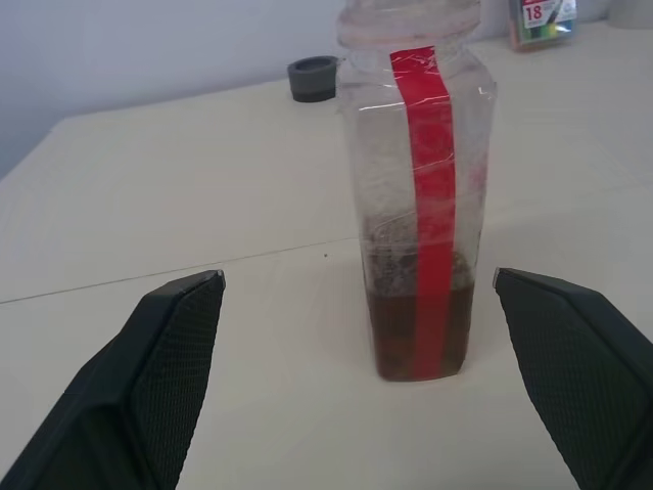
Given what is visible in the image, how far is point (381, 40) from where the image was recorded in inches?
4.36

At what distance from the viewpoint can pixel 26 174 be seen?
459 mm

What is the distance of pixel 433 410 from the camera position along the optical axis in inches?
6.78

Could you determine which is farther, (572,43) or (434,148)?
(572,43)

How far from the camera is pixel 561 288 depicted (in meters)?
0.080

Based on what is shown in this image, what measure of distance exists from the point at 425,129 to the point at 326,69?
404 millimetres

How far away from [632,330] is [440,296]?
0.084 metres

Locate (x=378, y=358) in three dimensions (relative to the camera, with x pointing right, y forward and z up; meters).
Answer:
(0.023, 0.178, -0.050)

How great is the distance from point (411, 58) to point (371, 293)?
0.084 metres

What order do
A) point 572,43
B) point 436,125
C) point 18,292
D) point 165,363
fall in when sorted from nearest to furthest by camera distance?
point 165,363 < point 436,125 < point 18,292 < point 572,43

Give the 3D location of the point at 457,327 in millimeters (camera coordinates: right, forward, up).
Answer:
(53, 162, -33)

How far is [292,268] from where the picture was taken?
0.258 meters

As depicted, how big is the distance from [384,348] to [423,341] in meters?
0.017

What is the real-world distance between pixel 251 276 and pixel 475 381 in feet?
0.472

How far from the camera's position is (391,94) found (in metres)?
0.112

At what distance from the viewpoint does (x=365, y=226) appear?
0.140 m

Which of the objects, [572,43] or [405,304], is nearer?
[405,304]

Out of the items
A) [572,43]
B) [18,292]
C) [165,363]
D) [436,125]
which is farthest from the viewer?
[572,43]

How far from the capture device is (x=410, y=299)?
151 millimetres

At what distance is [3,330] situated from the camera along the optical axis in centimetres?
25.3

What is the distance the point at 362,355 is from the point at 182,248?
16.3cm

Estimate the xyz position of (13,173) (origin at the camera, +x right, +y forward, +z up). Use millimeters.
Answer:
(-366, 468, 84)

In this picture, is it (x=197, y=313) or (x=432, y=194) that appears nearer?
(x=197, y=313)
